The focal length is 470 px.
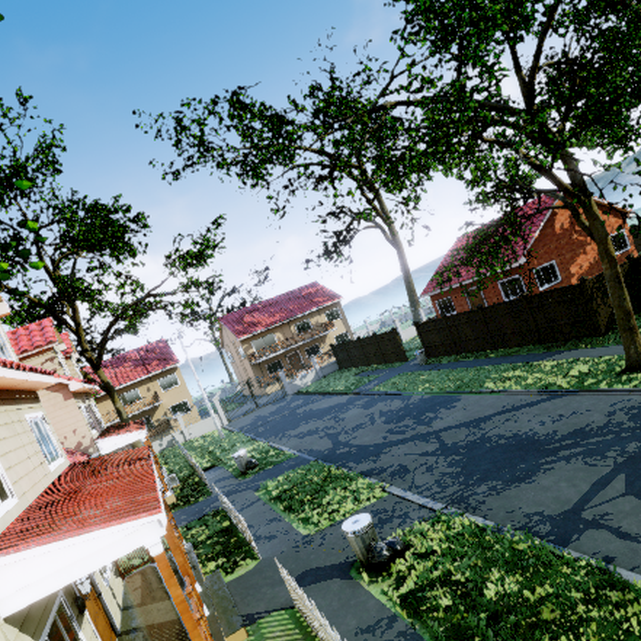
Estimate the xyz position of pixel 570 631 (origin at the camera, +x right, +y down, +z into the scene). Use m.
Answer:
(3.35, 4.19, 5.88)

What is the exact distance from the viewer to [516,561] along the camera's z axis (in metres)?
7.60

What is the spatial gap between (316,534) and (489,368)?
1356 cm

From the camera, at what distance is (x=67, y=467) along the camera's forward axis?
1149cm

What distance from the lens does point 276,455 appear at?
2121 cm

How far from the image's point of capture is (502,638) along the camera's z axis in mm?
6000

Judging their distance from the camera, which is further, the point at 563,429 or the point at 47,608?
the point at 563,429

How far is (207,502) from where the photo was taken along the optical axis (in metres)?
17.9

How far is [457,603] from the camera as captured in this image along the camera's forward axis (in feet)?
22.9

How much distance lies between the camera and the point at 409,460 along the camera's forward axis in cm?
1450

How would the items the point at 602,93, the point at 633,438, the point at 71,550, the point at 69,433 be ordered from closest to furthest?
1. the point at 71,550
2. the point at 633,438
3. the point at 602,93
4. the point at 69,433

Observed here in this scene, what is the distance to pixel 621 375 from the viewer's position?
48.0 feet

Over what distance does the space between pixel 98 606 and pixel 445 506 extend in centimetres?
786

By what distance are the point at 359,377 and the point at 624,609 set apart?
28588 millimetres

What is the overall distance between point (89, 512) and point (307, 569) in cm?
551

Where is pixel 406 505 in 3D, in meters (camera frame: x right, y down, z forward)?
(2.19, 4.76, 11.46)

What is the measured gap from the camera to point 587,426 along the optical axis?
474 inches

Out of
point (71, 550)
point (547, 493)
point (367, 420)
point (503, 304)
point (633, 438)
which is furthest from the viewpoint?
point (503, 304)

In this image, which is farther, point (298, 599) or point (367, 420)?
point (367, 420)

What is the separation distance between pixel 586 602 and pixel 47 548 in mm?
7218

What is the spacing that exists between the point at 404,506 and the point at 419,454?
3.46 meters

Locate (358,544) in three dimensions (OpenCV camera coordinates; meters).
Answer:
(0.76, 4.54, 8.93)

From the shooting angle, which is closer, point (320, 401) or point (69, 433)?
point (69, 433)
